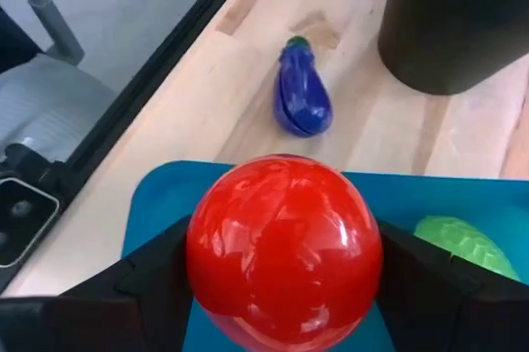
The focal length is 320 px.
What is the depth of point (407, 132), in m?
0.214
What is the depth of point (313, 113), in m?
0.191
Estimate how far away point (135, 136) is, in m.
0.211
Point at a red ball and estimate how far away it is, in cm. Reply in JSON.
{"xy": [285, 249], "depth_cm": 7.4}
